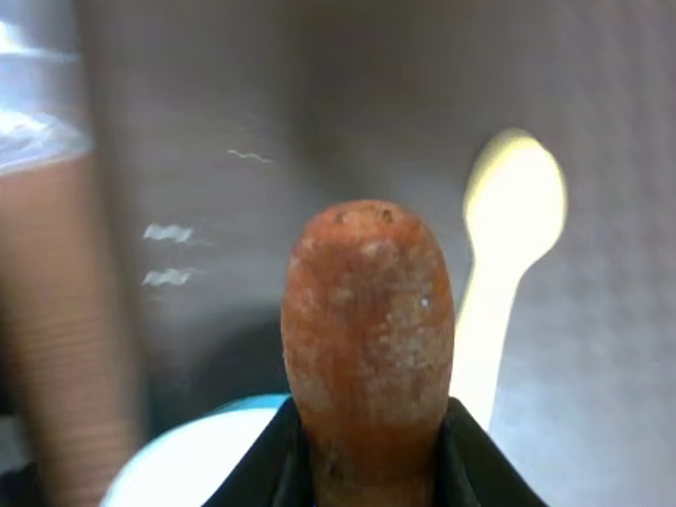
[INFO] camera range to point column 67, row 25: 22 centimeters
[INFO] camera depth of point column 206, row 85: 22 centimeters
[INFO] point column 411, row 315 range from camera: 8 centimeters
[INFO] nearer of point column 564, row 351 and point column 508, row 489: point column 508, row 489
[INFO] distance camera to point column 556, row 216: 22 centimeters
